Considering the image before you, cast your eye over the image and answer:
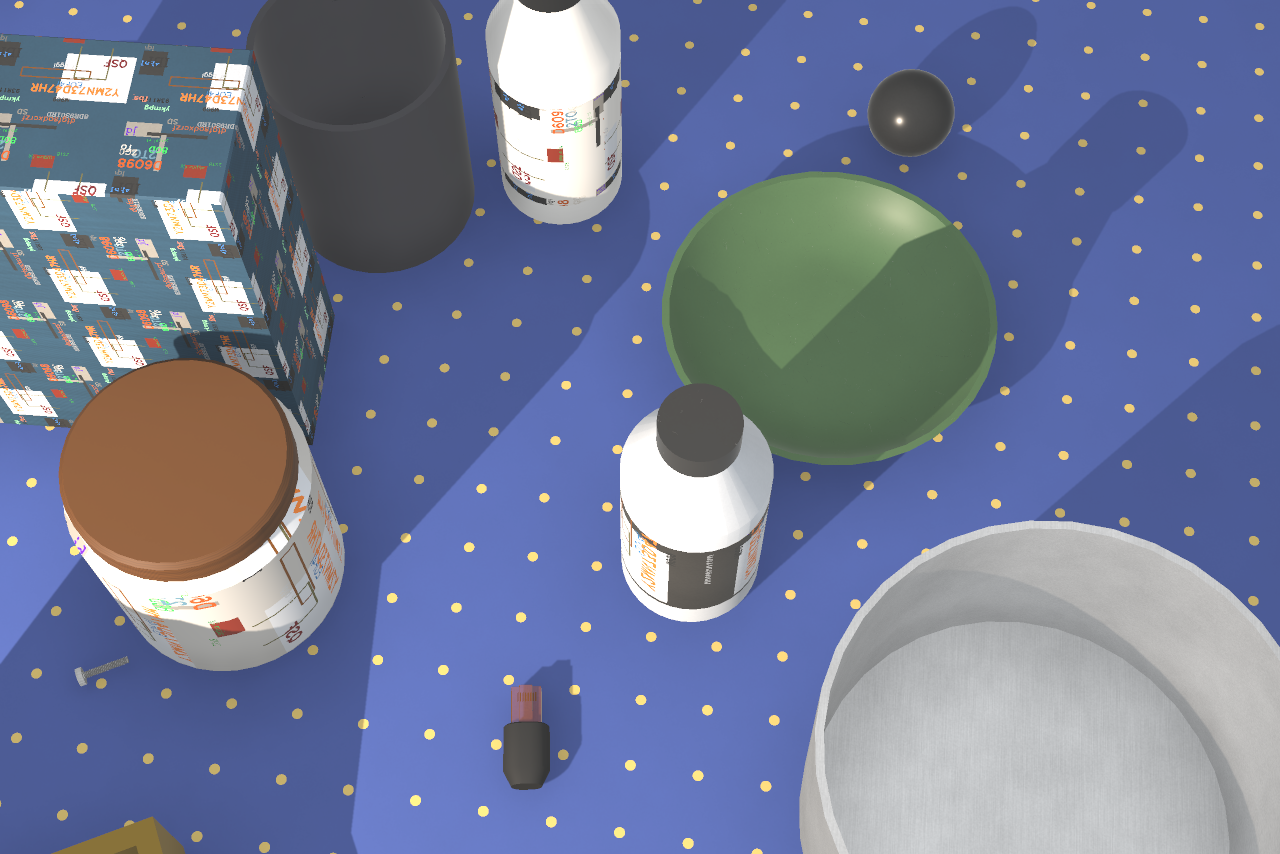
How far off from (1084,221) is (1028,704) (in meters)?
0.227

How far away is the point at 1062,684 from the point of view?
0.708 meters

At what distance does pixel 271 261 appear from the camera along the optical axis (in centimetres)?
66.1

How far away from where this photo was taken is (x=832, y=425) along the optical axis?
0.754 m

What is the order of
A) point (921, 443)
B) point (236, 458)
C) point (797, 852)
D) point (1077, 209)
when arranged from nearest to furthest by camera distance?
point (236, 458) < point (797, 852) < point (921, 443) < point (1077, 209)

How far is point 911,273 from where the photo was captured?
0.783 metres

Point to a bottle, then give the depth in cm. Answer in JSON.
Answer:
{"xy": [694, 504], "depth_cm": 63.5}

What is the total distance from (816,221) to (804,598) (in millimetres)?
171

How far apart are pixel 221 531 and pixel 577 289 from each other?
224mm

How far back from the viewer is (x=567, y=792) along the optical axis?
0.693 m

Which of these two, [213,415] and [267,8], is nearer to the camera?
[213,415]

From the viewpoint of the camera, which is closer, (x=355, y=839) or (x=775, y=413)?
(x=355, y=839)

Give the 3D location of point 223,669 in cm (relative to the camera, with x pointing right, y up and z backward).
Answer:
(-16.2, -9.4, -70.6)

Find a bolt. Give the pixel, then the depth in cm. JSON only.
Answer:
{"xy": [97, 670], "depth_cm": 70.9}

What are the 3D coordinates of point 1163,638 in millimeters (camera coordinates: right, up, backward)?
(196, -79, -679)

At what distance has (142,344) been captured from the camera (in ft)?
2.241

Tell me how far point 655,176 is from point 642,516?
0.221 metres

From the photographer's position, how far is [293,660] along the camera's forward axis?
716 millimetres

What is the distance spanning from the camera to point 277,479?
63.1 centimetres
